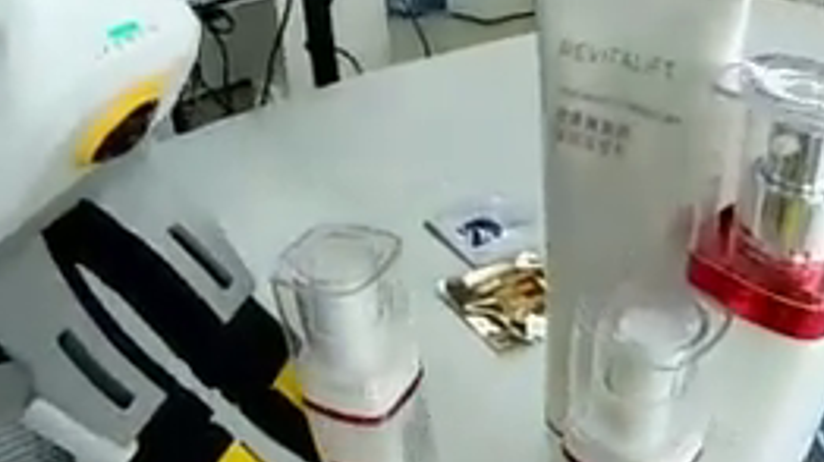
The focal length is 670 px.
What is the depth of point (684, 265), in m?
0.156
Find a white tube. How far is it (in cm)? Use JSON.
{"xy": [640, 26], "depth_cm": 14.0}
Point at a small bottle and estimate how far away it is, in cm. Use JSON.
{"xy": [338, 293], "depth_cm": 14.5}
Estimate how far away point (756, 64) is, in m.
0.130
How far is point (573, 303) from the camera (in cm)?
18.6
